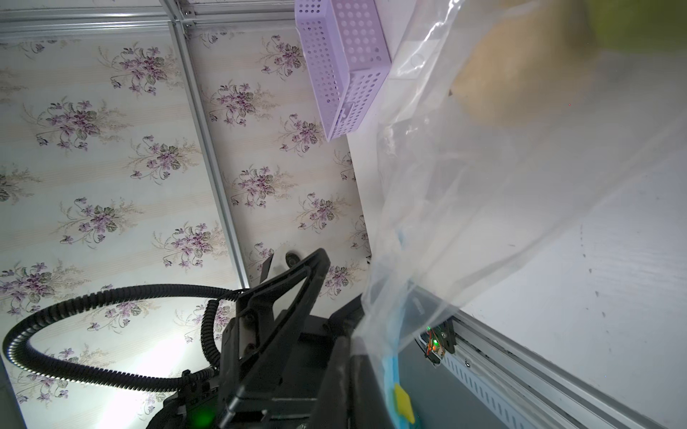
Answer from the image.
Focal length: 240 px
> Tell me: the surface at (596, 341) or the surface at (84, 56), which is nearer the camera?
The surface at (596, 341).
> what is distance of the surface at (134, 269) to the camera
63.8 cm.
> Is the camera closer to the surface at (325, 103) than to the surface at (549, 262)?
No.
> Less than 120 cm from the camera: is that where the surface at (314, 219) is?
Yes.
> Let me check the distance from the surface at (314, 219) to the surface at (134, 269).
49.4 cm.
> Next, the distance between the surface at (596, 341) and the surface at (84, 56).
107.8 cm.
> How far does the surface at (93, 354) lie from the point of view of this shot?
59.5 cm.
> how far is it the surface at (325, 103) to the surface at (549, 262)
57.0 cm.
